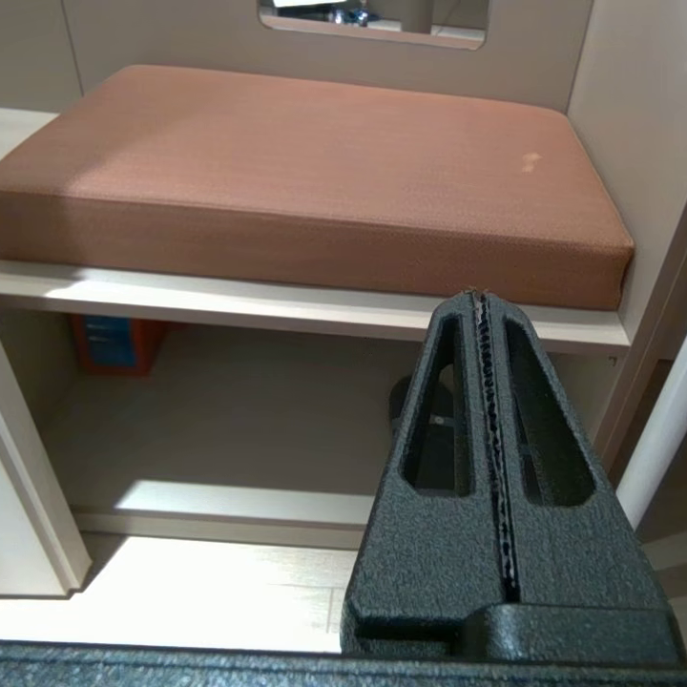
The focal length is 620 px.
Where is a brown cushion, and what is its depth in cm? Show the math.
Location: (301, 172)
Edge pixels: (6, 156), (615, 208)
Span in pixels = sqrt((615 - 6)**2 + (208 - 156)**2) = 611 px
Real span ~ 65.1 cm
Distance = focal length * real span / span in pixels = 620 * 65.1 / 611 = 66.1 cm
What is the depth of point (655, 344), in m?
0.629
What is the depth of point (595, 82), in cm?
81.6
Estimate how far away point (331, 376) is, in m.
1.039
